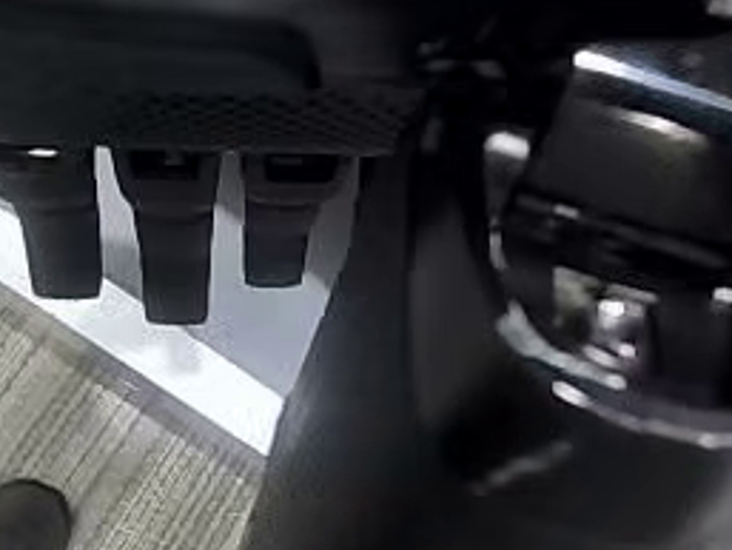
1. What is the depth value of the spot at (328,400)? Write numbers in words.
three inches
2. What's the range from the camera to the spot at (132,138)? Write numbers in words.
three inches
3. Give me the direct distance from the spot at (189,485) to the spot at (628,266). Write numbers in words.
twenty-two inches
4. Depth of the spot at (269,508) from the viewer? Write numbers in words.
three inches
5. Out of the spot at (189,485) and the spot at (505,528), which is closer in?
the spot at (505,528)
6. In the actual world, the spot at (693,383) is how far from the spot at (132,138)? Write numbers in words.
two inches
